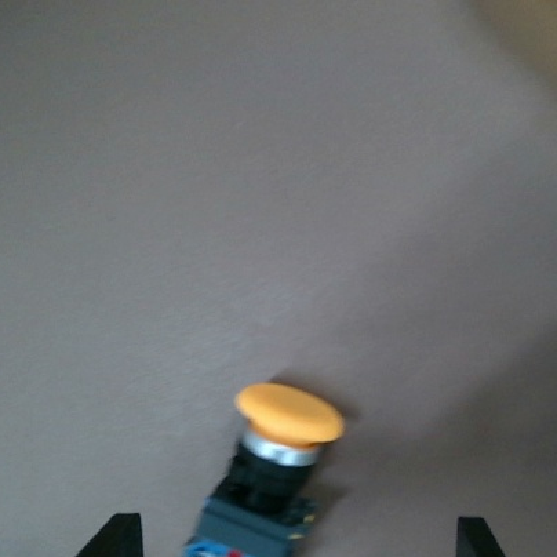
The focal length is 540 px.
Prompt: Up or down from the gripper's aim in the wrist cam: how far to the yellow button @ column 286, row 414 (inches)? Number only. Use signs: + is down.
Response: -1.1

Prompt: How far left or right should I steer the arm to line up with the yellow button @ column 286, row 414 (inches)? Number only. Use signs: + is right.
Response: -0.3

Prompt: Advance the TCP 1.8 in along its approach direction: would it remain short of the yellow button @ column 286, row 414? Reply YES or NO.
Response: NO

